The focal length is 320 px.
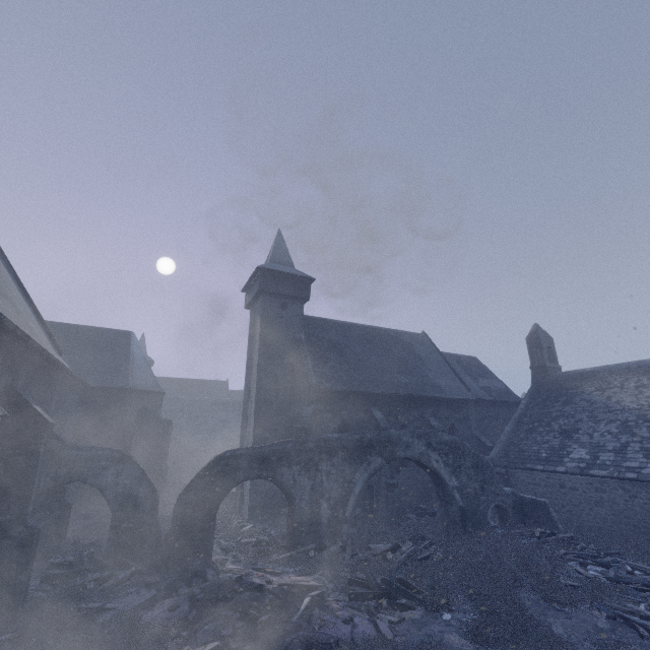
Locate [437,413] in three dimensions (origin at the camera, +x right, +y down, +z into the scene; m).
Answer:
(7.76, 6.14, 22.47)

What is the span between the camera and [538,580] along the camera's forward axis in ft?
33.1

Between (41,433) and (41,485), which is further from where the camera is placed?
(41,485)

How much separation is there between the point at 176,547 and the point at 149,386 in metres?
14.9

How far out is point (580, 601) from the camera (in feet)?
30.9

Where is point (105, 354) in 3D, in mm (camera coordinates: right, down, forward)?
(-15688, 2138, 23188)

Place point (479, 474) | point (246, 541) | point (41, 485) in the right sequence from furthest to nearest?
point (479, 474) > point (246, 541) > point (41, 485)

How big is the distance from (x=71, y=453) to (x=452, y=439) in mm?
16518

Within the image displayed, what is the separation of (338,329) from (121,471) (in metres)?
16.4

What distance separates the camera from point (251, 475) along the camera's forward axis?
12.7m

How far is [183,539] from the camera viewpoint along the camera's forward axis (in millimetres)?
11359

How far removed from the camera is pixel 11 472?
898 centimetres

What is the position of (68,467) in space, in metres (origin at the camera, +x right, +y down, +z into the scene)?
(-9.20, 5.12, 11.66)

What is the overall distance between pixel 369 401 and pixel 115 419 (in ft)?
54.5

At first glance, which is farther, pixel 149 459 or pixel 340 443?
pixel 149 459

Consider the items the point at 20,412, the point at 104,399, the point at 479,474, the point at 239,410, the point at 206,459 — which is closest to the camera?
the point at 20,412

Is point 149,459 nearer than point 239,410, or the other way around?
point 149,459

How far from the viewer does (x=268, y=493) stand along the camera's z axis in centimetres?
1841

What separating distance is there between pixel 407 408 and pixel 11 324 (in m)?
19.7

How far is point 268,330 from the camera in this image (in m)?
21.4

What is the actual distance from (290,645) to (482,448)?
19.3m

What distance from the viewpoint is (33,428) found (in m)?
9.40

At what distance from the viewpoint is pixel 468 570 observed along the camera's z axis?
36.6 feet
